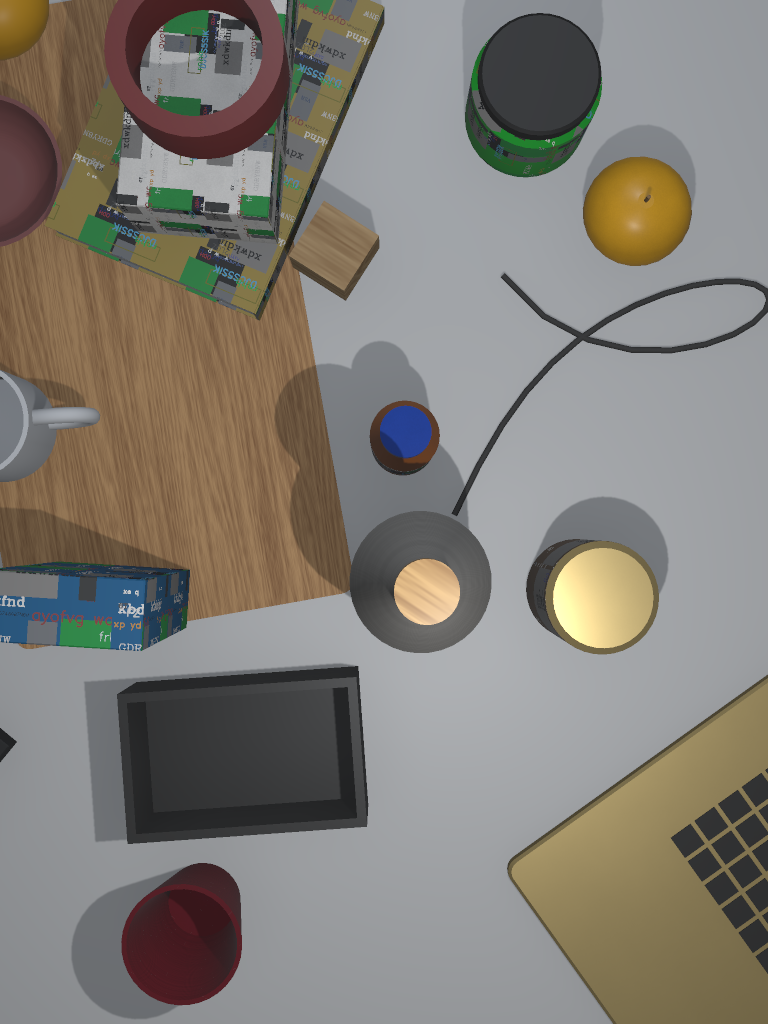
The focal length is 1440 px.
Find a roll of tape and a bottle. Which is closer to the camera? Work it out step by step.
Roll of tape: pixel (203, 130), depth ≈ 79.3 cm
Bottle: pixel (420, 582), depth ≈ 65.2 cm
Depths: 65.2 < 79.3
Closer to the camera: bottle
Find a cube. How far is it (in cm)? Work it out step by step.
Location: (334, 250)
Endpoints: (315, 281), (354, 220)
Size in pixels = √((354 − 315)² + (281 − 220)²) = 72 px
Physical size ≈ 4.7 cm
Depth = focal length × physical size ÷ size in pixels = 1440 × 4.7 ÷ 72 = 94.0 cm
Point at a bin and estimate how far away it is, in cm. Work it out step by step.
Location: (243, 755)
Endpoints: (122, 763), (363, 746)
Size in pixels = √((363 − 122)² + (763 − 746)²) = 242 px
Physical size ≈ 14.8 cm
Depth = focal length × physical size ÷ size in pixels = 1440 × 14.8 ÷ 242 = 88.1 cm
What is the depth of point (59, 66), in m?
0.955
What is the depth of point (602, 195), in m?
0.901
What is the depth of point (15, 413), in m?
0.949
